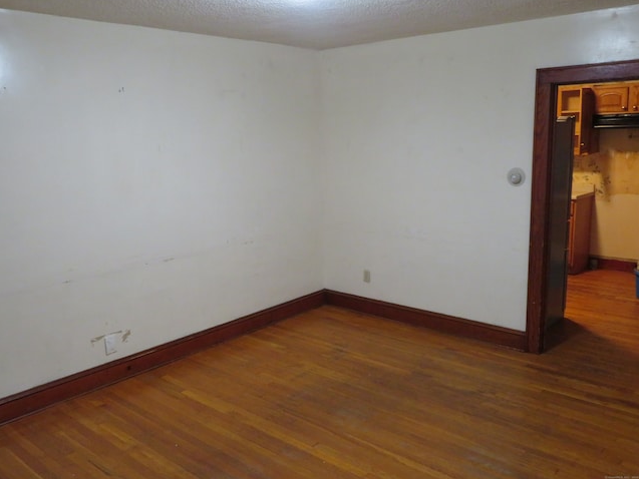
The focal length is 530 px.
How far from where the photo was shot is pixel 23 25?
9.52ft

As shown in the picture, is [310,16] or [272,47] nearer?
[310,16]

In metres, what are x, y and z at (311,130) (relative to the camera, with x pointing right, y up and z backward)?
(-0.07, 0.97, -4.76)

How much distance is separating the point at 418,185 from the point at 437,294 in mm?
893

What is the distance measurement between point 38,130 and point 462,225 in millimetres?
2950

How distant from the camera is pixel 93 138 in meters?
3.25

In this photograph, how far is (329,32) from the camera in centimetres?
377

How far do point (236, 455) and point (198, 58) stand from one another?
8.67 ft

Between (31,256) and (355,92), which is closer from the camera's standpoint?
(31,256)

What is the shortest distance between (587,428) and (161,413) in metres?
2.38

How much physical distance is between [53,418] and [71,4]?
2.28 m

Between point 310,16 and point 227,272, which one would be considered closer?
point 310,16

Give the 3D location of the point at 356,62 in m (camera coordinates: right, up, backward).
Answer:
(0.31, 1.49, -4.49)

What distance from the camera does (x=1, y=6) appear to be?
2.78m

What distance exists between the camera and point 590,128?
5819mm

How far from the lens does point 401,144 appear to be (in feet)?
14.2

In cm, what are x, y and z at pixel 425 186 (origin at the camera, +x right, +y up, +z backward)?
(85, 42, -425)

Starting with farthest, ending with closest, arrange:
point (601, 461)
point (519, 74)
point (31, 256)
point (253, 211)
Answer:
point (253, 211)
point (519, 74)
point (31, 256)
point (601, 461)

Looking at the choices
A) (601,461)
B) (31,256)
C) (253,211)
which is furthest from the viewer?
(253,211)

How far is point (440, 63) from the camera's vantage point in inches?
158

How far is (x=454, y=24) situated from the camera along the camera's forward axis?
11.8 feet

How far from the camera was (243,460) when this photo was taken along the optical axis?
2638mm

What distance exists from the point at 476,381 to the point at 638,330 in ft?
5.78
